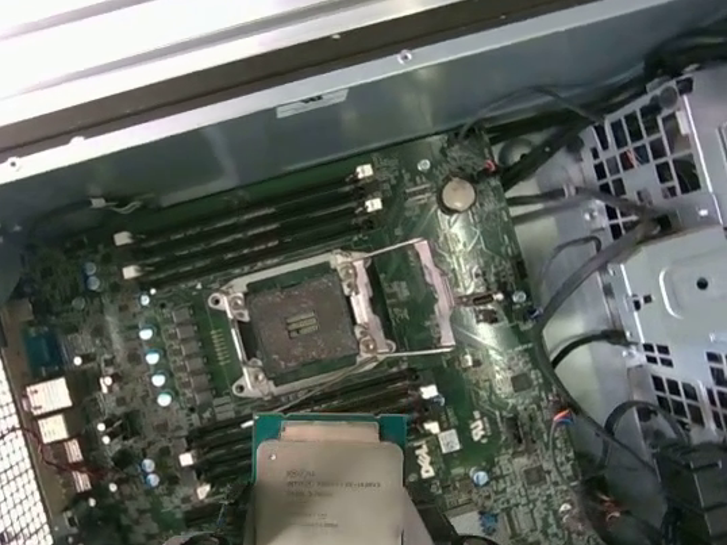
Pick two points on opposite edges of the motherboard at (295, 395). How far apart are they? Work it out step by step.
True span ≈ 29.4 cm
Endpoints: (54, 454), (528, 340)
Span in pixels = sqrt((528 - 54)^2 + (454 - 340)^2) = 488 px
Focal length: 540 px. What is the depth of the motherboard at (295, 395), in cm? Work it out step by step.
Distance from the camera = focal length * true span / span in pixels = 540 * 29.4 / 488 = 32.5 cm
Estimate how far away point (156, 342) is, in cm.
32.7
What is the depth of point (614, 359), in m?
0.35
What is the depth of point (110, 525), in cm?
32.5
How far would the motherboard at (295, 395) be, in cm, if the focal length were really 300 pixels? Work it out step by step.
Distance from the camera = focal length * true span / span in pixels = 300 * 29.4 / 488 = 18.1 cm
